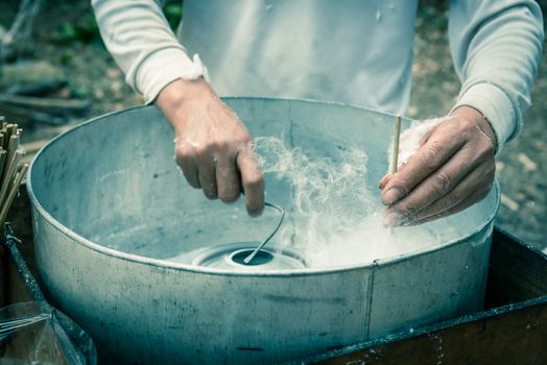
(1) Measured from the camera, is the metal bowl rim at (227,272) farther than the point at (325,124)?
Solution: no
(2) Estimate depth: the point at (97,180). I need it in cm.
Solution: 139.8 centimeters
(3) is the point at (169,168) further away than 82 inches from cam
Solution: no
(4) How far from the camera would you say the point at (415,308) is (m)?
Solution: 1.099 meters
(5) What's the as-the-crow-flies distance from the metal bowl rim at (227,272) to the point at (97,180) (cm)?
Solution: 44.3 centimeters
